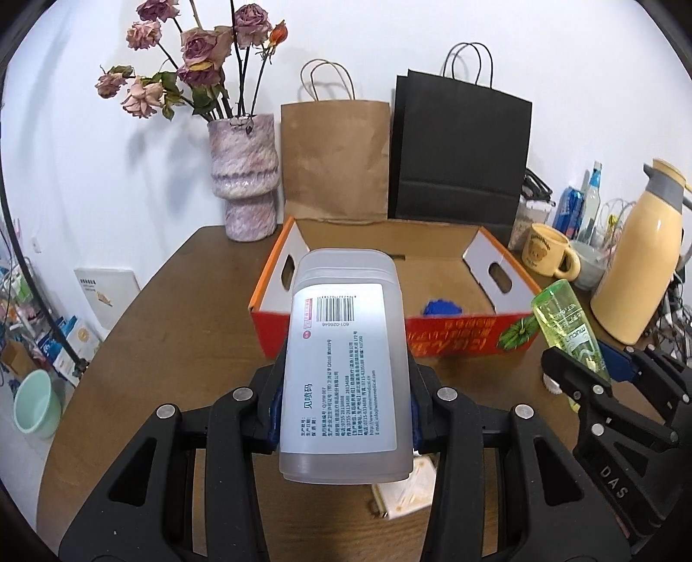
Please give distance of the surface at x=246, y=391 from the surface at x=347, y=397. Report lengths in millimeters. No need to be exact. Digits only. 31
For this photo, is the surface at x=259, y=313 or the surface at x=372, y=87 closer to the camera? surface at x=259, y=313
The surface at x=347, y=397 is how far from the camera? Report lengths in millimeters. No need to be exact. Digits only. 66
